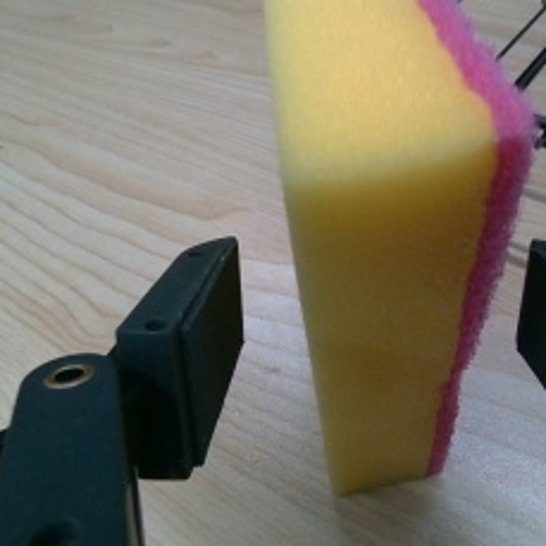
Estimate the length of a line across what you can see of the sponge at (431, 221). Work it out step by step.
Actual span ~ 2.8 cm
Edge pixels: (291, 235), (514, 213)
Span in the image = sqrt((514 - 291)**2 + (235 - 213)**2) = 224 px
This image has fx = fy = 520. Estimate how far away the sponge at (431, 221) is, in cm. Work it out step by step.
Depth = focal length * actual span / span in the image = 520 * 2.8 / 224 = 6.5 cm
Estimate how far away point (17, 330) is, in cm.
17.9
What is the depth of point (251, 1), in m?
0.348
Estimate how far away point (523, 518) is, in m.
0.130
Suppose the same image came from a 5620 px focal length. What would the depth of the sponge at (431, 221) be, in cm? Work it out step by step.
Depth = focal length * actual span / span in the image = 5620 * 2.8 / 224 = 70.2 cm
